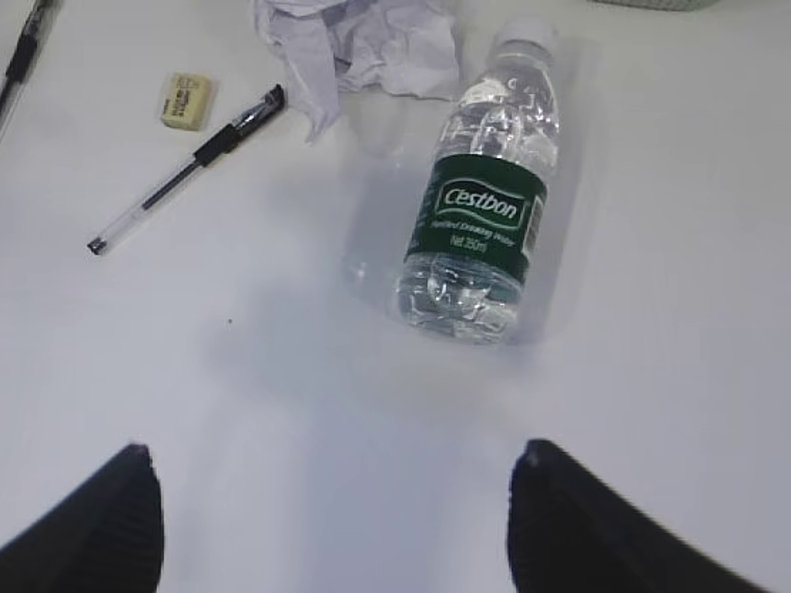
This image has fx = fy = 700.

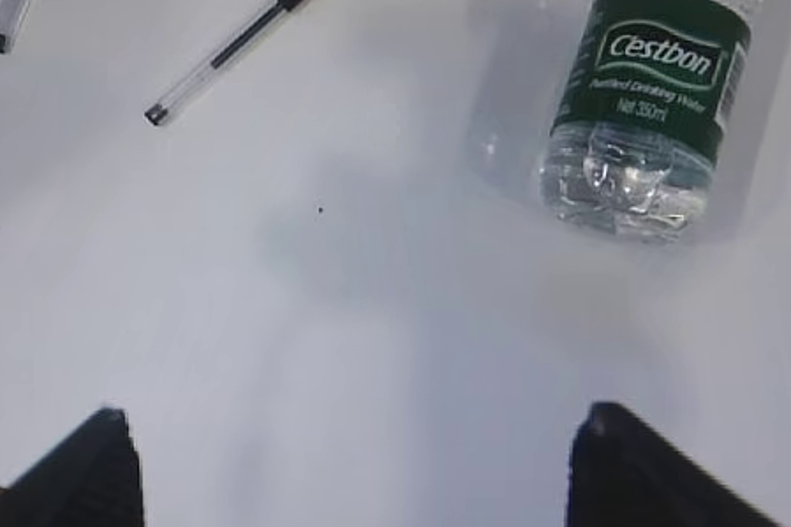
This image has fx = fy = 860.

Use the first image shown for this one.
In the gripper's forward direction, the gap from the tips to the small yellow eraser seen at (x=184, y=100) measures 34.4 cm.
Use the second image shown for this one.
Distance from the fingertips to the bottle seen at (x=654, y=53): 23.4 cm.
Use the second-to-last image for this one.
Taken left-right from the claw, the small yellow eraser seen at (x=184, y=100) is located 8.2 cm left.
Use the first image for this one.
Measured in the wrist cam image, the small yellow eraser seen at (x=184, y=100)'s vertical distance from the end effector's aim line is 1.6 cm up.
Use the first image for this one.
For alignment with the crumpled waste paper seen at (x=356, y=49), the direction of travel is right.
